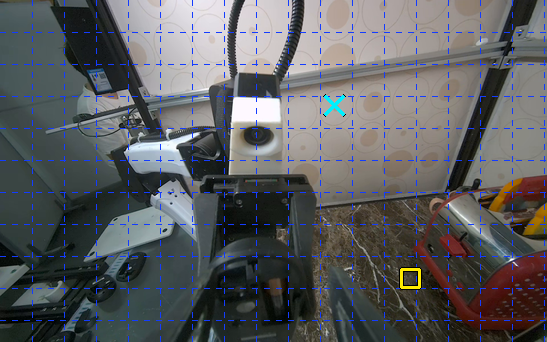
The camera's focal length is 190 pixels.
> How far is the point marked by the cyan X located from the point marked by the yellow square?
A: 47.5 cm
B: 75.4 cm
A: 47.5 cm
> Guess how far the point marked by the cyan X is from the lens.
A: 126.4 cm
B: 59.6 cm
B: 59.6 cm
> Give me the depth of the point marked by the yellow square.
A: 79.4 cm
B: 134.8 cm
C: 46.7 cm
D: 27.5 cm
C: 46.7 cm
